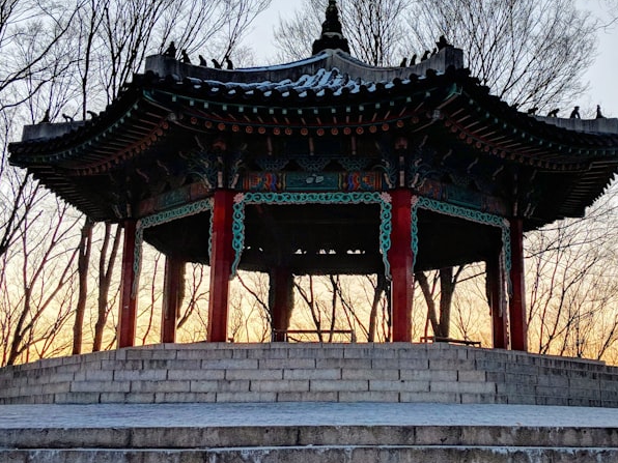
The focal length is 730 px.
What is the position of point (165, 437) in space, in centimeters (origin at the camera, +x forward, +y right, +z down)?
(575, -110, 159)

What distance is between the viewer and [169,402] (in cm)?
1010

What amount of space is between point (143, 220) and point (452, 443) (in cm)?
1067

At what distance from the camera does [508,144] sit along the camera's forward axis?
1317 cm

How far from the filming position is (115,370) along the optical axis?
11.1 meters

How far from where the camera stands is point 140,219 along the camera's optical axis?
49.9ft

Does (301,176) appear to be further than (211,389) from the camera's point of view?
Yes

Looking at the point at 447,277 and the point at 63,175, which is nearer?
the point at 63,175

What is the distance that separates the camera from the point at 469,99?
11.7 metres

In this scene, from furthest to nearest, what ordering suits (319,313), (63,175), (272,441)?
(319,313) > (63,175) > (272,441)

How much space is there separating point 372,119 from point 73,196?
7.99m

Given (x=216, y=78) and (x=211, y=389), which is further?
(x=216, y=78)

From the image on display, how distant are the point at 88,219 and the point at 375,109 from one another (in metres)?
10.7

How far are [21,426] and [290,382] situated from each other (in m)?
4.62

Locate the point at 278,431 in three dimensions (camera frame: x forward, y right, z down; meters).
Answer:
(5.66, -0.23, 1.53)

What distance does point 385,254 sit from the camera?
12626 mm

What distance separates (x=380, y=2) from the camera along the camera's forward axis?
70.8ft

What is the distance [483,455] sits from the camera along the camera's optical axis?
528 cm

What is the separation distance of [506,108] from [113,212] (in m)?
9.28

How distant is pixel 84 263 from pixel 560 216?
1264 cm

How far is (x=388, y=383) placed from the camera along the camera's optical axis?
32.9 ft

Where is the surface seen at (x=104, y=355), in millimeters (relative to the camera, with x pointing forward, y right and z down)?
(11534, -3122, 1905)

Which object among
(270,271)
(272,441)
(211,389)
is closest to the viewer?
(272,441)
